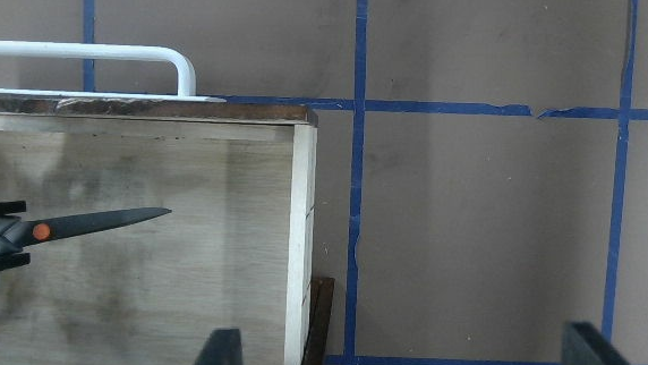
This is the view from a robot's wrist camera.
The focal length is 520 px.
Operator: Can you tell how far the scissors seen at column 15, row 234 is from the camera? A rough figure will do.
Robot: The distance from the camera to the scissors seen at column 15, row 234 is 0.32 metres.
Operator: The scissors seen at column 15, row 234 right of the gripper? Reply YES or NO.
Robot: NO.
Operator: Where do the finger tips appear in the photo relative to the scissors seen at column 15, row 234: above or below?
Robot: In the photo, the finger tips are below the scissors seen at column 15, row 234.
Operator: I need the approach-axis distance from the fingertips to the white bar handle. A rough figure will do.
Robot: The approach depth from the fingertips to the white bar handle is about 0.16 metres.
